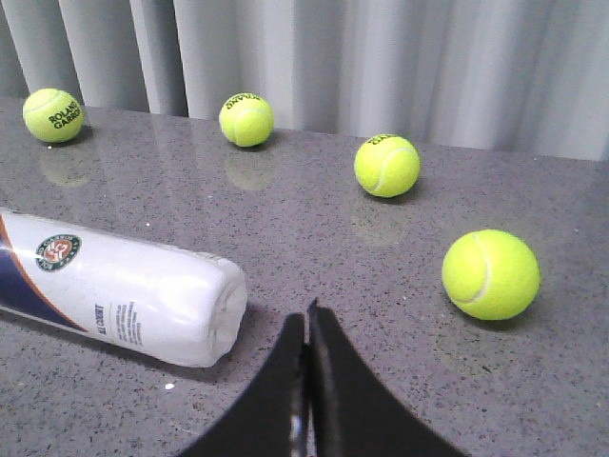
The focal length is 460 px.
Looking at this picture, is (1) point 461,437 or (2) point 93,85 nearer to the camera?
(1) point 461,437

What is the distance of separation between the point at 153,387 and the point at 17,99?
67.1 cm

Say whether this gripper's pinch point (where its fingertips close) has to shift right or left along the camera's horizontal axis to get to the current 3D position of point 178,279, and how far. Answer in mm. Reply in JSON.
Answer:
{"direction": "left", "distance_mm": 80}

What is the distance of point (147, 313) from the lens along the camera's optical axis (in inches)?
10.79

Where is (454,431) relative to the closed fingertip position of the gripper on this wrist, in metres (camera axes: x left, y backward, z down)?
(-0.085, -0.158, 0.093)

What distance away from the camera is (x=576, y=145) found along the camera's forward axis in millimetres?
581

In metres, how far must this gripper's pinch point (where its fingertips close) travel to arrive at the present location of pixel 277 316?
0.239

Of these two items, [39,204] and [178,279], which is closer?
[178,279]

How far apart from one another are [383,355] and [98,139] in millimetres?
496

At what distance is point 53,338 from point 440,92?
50.6 cm

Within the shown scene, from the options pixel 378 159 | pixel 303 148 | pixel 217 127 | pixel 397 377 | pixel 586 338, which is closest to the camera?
pixel 397 377

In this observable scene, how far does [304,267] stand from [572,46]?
407mm

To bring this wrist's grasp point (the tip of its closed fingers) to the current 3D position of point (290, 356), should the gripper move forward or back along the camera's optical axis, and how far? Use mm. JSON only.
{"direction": "back", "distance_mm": 27}

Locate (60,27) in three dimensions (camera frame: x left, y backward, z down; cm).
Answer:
(36.8, -69.7, -28.4)

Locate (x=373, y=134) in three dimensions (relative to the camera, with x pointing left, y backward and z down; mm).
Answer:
(-89, -637, -115)

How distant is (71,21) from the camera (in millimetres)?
651

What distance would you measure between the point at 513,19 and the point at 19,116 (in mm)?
685

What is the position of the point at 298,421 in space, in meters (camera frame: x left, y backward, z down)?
(0.002, -0.071, 0.031)

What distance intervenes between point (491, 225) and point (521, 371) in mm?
178

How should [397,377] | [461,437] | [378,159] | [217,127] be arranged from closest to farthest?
[461,437], [397,377], [378,159], [217,127]

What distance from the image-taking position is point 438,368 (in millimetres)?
312

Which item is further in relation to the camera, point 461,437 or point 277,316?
point 277,316

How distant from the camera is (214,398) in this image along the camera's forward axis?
11.52 inches

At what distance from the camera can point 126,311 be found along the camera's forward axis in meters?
0.278

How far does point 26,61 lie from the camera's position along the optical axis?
2.321 ft

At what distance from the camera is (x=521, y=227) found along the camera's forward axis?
1.495 feet

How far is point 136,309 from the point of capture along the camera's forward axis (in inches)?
10.88
